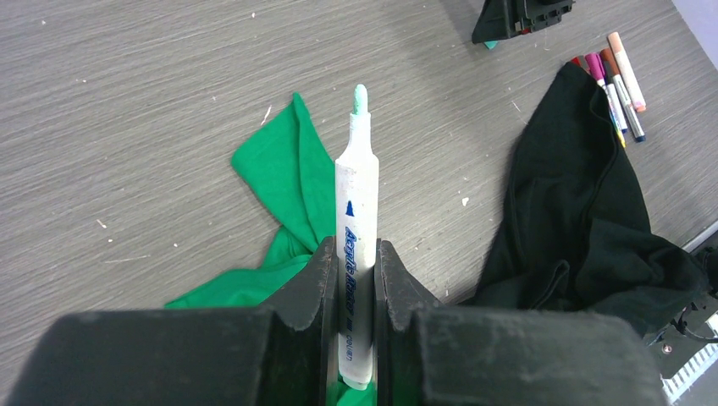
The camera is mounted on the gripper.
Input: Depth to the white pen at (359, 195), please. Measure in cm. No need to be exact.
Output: Close to 10 cm.
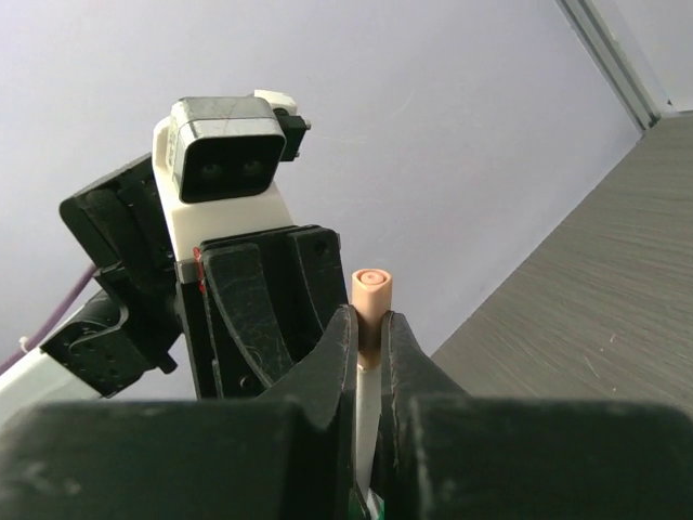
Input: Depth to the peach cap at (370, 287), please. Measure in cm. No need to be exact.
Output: Close to 13 cm.
